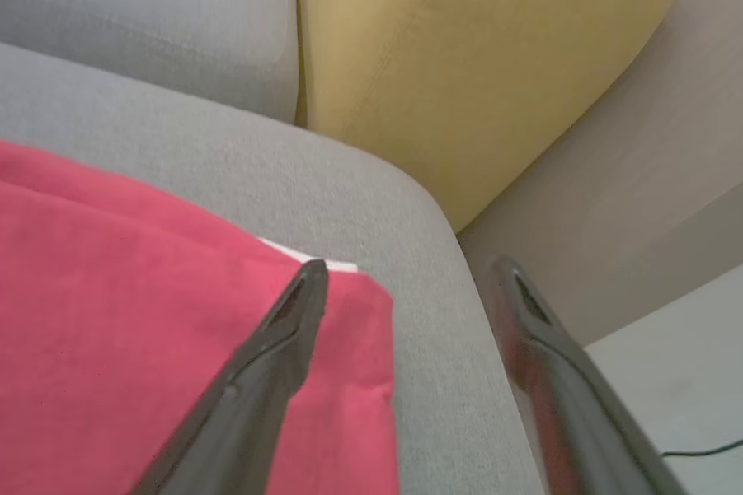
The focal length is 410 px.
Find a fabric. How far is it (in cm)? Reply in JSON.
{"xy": [485, 10], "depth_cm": 38.3}
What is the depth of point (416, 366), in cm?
27.4
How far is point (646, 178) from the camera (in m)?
0.50
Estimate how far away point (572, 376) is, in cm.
7.1
